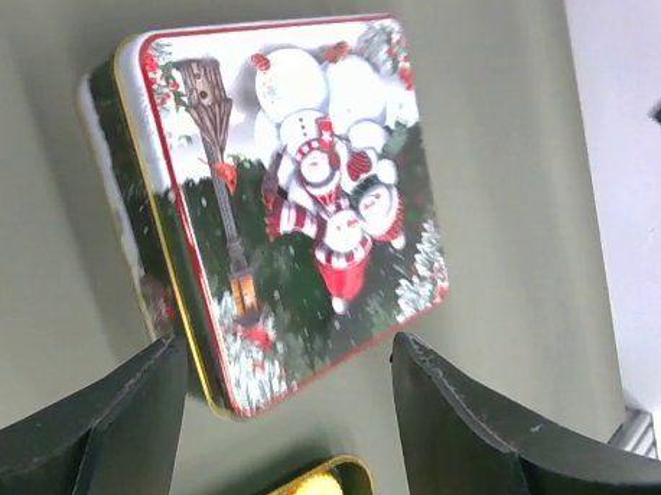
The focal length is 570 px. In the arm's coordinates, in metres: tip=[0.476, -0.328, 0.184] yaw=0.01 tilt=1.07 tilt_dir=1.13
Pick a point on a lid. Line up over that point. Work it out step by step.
Lid: at (279, 133)
Where the gripper would land: (93, 326)
Error right in the image ≈ 0.060 m
Error up in the image ≈ 0.087 m
Image right, in the arm's axes = (cos(yaw), sin(yaw)) = (cos(0.01), sin(0.01)) = (1.000, 0.010)
Image up, in the arm's axes = (-sin(yaw), cos(yaw)) = (-0.010, 1.000)
Move = error right × image right + error up × image up = 0.060 × (1.000, 0.010) + 0.087 × (-0.010, 1.000) = (0.059, 0.088) m
Target = tip + move = (0.476, -0.328) + (0.059, 0.088) = (0.535, -0.240) m
Length of the move = √(0.059² + 0.088²) = 0.106 m
Already lined up (within 0.02 m)? 0.106 ≥ 0.02, so no
